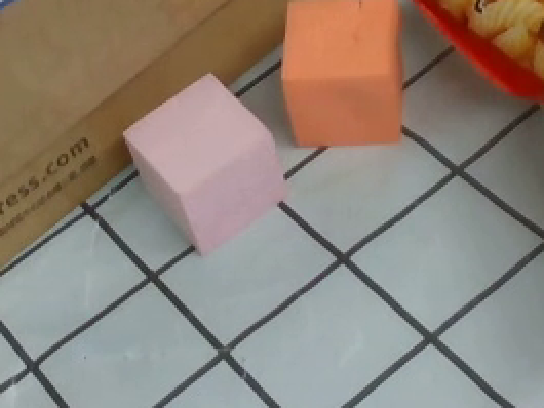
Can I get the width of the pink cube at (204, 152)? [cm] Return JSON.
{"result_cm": 4.3}
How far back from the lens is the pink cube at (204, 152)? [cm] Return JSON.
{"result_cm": 38.5}
